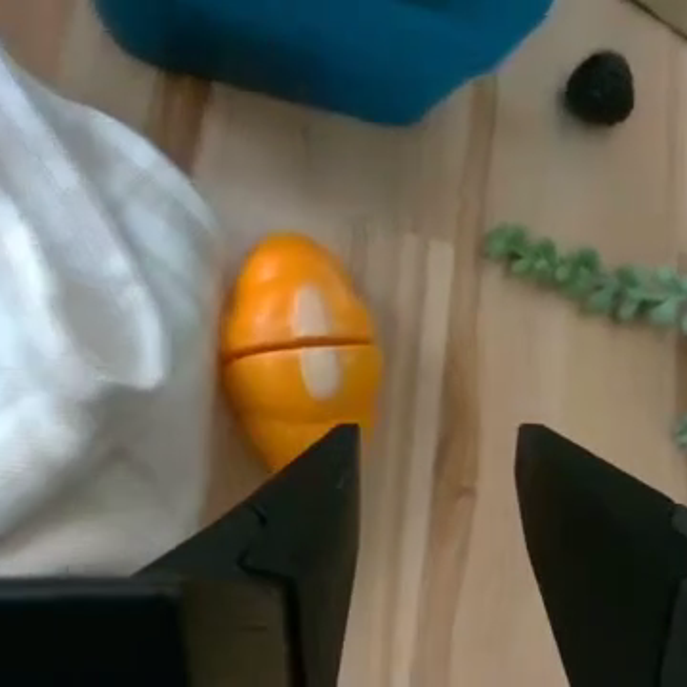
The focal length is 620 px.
What's the grasp width for the small dark blue berry (inches)? Tell me briefly. Answer: Looks like 0.9 inches.
